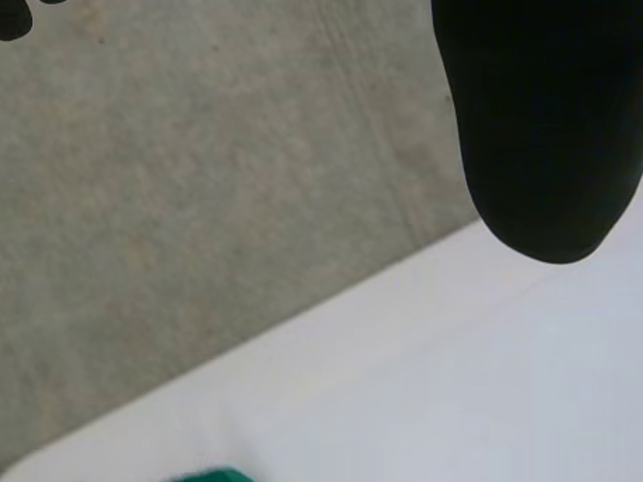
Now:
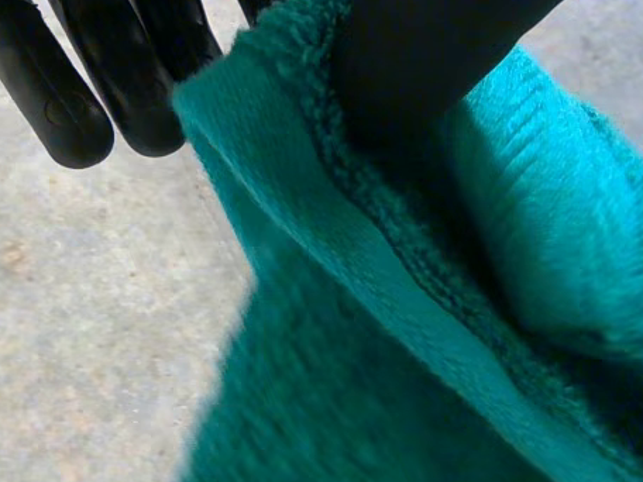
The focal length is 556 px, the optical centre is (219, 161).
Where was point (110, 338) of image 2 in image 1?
[186, 119]
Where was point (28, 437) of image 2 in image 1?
[94, 215]
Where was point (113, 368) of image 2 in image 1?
[189, 152]
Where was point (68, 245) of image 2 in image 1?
[145, 7]
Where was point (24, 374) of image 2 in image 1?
[91, 146]
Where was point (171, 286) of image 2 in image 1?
[258, 68]
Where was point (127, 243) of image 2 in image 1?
[211, 11]
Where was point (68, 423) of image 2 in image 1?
[137, 206]
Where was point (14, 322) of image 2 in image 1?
[83, 86]
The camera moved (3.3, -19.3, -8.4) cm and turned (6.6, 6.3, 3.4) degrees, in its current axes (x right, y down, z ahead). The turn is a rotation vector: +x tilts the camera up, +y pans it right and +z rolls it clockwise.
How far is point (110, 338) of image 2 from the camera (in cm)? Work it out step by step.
In image 1: (186, 119)
Lens distortion: small
With the camera's turn undone = (186, 119) rotated by (-6.6, -6.3, -3.4) degrees = (124, 187)
Shift in y = 187 − 338 = -151 px
Pixels from centre = 187 − 161 = 26 px
Depth = (focal length × move down − pixels from centre × move ahead) / shift = (556 × (-19.3) − 26 × (-8.4)) / (-151) = (-10730.8 − (-218.4)) / (-151) = -10512.4 / (-151) = 69.6 cm
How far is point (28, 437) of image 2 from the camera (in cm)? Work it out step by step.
In image 1: (94, 215)
Lens distortion: small
With the camera's turn undone = (94, 215) rotated by (-6.6, -6.3, -3.4) degrees = (30, 293)
Shift in y = 293 − 437 = -144 px
Pixels from centre = 293 − 161 = 132 px
Depth = (focal length × move down − pixels from centre × move ahead) / shift = (556 × (-19.3) − 132 × (-8.4)) / (-144) = (-10730.8 − (-1108.8)) / (-144) = -9622 / (-144) = 66.8 cm
